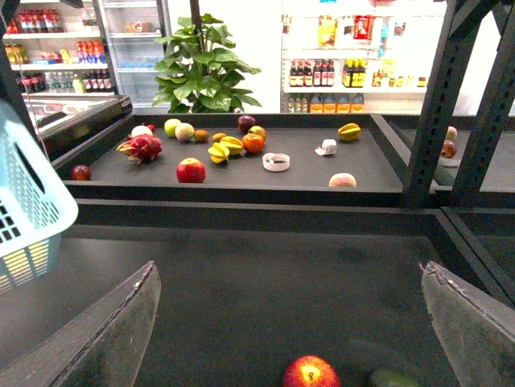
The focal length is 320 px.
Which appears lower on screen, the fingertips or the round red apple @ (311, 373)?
the round red apple @ (311, 373)
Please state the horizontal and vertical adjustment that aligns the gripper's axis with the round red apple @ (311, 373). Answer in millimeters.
65 mm right, 358 mm down
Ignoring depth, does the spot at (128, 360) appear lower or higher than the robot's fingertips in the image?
lower
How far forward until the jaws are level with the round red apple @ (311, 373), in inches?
7.1 in
